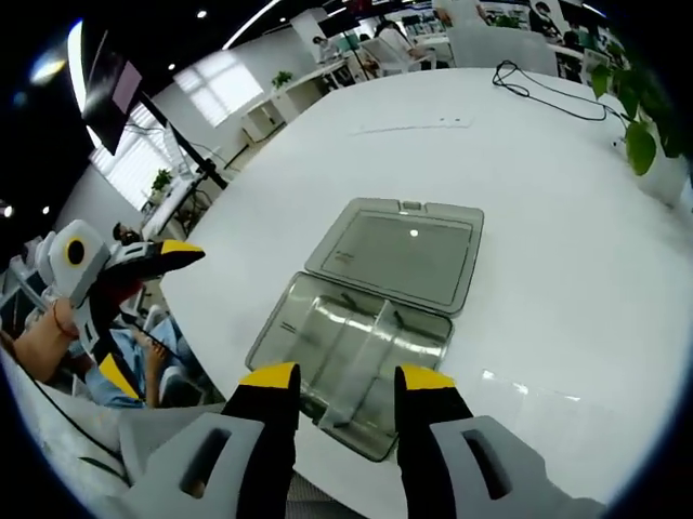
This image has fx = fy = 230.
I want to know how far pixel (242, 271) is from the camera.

It's roughly 364 millimeters from the lens.

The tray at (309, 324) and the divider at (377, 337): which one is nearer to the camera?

The divider is nearer the lens.

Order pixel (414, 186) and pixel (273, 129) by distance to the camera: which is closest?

pixel (414, 186)

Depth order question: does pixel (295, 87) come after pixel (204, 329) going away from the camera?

Yes.

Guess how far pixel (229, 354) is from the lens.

About 276 millimeters.

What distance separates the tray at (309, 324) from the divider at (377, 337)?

About 101 millimeters, straight-line.

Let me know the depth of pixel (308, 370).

About 216 millimeters.

